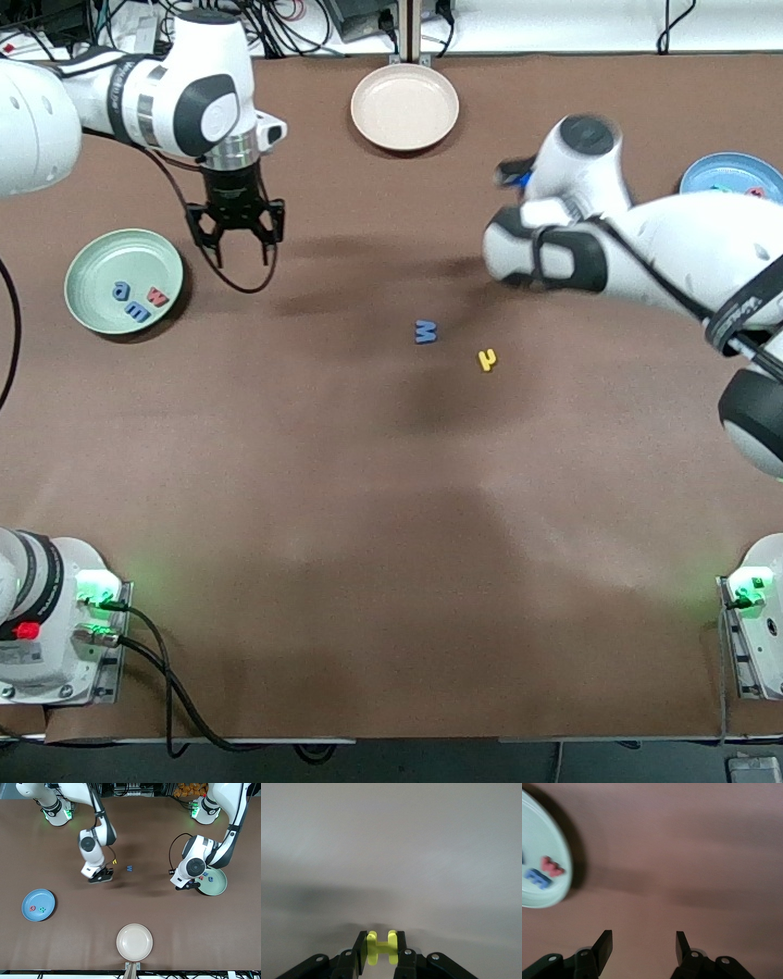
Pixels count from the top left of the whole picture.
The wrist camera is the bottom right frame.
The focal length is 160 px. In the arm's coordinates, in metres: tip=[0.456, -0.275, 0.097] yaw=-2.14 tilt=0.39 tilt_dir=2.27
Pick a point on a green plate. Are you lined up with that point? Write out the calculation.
Green plate: pixel (546, 832)
Where the gripper would land: (655, 891)
Gap right in the image ≈ -0.158 m
Gap up in the image ≈ 0.095 m
Image right, in the arm's axes = (cos(yaw), sin(yaw)) = (cos(-2.14), sin(-2.14)) = (-0.539, -0.842)
Image up, in the arm's axes = (-sin(yaw), cos(yaw)) = (0.842, -0.539)
Move = gap right × image right + gap up × image up = -0.158 × (-0.539, -0.842) + 0.095 × (0.842, -0.539) = (0.165, 0.082) m
New position = tip + move = (0.456, -0.275) + (0.165, 0.082) = (0.621, -0.193) m
Length of the move = √(0.165² + 0.082²) = 0.184 m
Lined up (within 0.02 m)? 0.184 ≥ 0.02, so no
